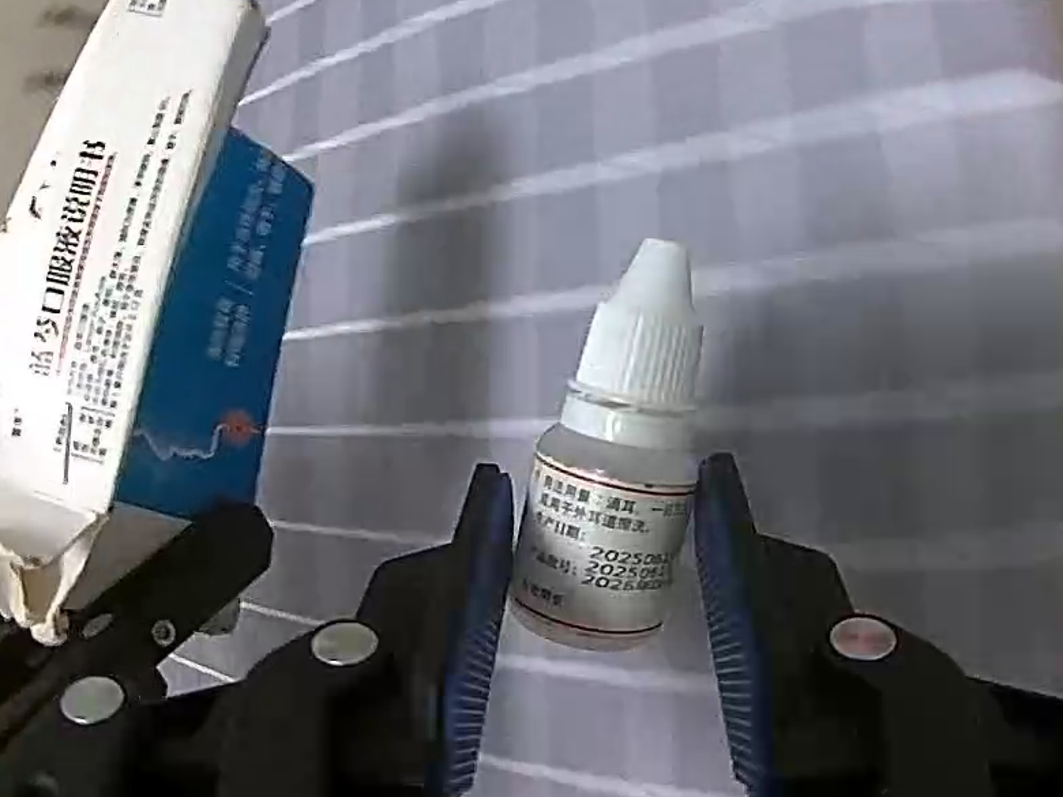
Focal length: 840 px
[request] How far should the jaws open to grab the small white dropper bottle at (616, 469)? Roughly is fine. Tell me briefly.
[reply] About 2 centimeters, judging by the image.
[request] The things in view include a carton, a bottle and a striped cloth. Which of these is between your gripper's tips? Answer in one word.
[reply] Bottle
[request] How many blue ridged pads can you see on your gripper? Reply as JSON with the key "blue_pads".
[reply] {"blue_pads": 2}
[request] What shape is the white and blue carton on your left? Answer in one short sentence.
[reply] It is a long rectangular box.
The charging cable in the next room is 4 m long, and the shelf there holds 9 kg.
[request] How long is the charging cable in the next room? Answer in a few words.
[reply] 4 m long
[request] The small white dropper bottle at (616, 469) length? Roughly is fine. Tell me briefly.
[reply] Best guess, 6 centimeters.
